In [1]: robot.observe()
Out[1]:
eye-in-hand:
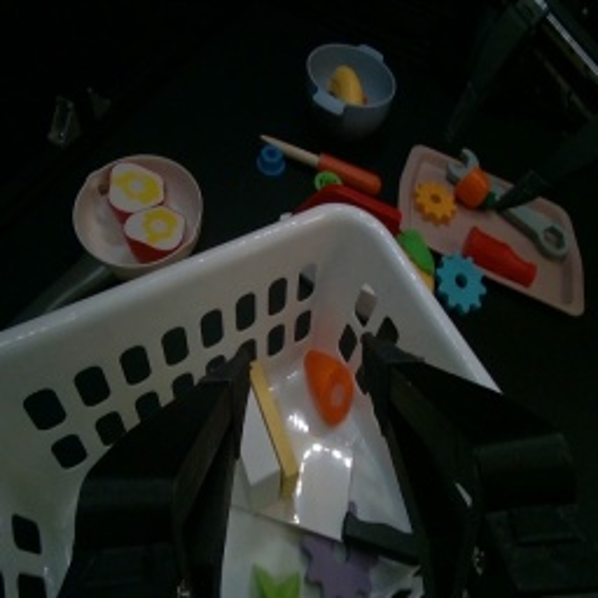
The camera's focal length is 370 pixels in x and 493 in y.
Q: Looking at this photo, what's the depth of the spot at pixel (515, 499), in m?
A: about 0.071 m
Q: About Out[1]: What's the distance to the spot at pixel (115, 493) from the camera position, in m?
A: about 0.070 m
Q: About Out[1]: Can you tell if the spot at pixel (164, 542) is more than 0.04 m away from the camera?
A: yes
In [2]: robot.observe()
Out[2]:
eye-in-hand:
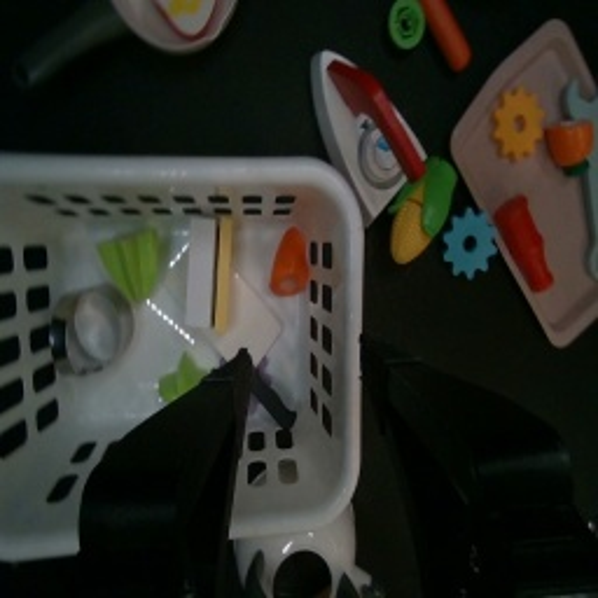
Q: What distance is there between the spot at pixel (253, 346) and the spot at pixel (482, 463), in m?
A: about 0.285 m
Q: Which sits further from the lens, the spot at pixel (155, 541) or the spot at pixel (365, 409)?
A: the spot at pixel (365, 409)
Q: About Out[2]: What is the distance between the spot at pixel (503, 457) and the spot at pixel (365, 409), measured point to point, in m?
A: about 0.313 m
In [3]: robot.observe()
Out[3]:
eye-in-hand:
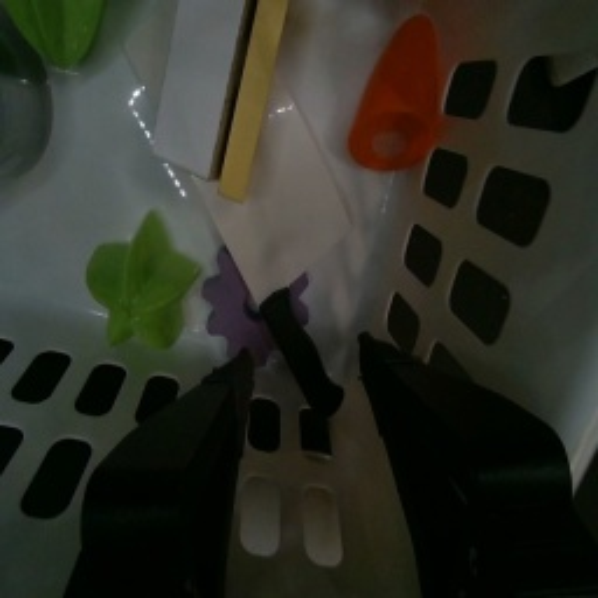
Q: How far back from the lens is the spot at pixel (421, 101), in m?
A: about 0.152 m
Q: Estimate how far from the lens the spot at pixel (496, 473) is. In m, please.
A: about 0.071 m
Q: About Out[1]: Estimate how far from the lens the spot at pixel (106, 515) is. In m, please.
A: about 0.069 m
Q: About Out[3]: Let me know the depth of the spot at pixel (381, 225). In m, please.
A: about 0.185 m
